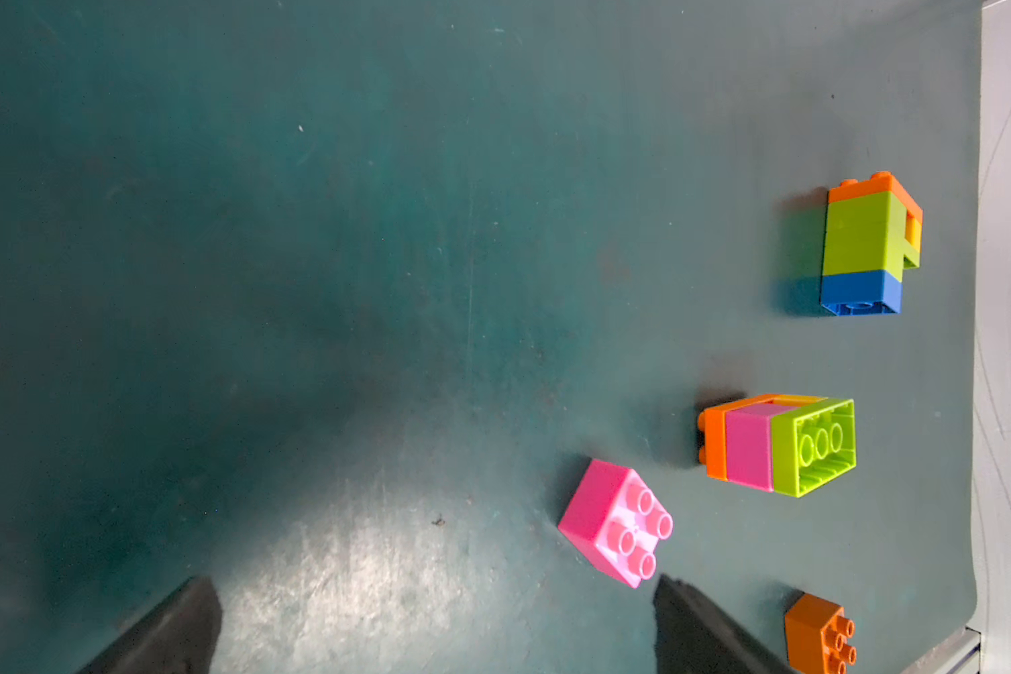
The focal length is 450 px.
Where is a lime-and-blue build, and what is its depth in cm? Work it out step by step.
Location: (873, 212)
Endpoints: (825, 241), (920, 248)
Size in the image = sqrt((920 - 825)^2 + (248 - 241)^2) = 95 px
True size ≈ 6.0 cm
Depth = focal length * true size / size in the image = 450 * 6.0 / 95 = 28.4 cm
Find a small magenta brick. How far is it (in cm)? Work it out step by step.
Location: (614, 523)
Endpoints: (572, 497), (658, 542)
Size in the image = sqrt((658 - 572)^2 + (542 - 497)^2) = 97 px
True size ≈ 3.6 cm
Depth = focal length * true size / size in the image = 450 * 3.6 / 97 = 16.7 cm
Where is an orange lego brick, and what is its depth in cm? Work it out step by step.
Location: (820, 629)
Endpoints: (787, 640), (851, 636)
Size in the image = sqrt((851 - 787)^2 + (640 - 636)^2) = 64 px
True size ≈ 3.8 cm
Depth = focal length * true size / size in the image = 450 * 3.8 / 64 = 26.7 cm
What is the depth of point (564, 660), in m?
0.175
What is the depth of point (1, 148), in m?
0.091
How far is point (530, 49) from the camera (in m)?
0.163
